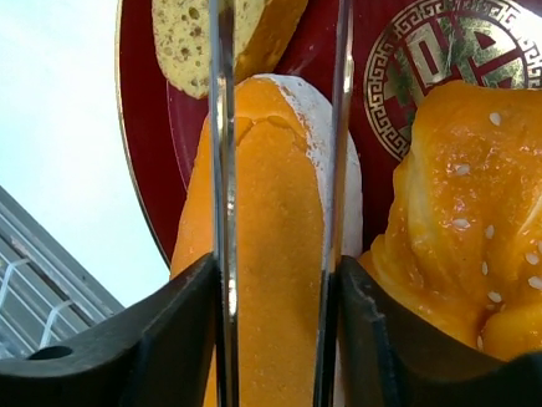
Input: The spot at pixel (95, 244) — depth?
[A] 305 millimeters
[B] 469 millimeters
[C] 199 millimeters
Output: [A] 305 millimeters
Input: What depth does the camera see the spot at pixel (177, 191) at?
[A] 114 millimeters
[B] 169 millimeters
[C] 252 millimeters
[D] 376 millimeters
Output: [C] 252 millimeters
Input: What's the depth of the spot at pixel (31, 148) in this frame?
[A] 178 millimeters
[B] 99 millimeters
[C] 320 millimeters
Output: [C] 320 millimeters
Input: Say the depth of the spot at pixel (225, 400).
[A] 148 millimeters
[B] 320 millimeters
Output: [A] 148 millimeters
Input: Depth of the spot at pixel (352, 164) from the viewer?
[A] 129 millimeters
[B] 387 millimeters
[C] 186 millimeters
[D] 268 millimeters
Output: [C] 186 millimeters
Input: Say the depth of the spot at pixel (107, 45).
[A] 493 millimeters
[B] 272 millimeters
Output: [B] 272 millimeters
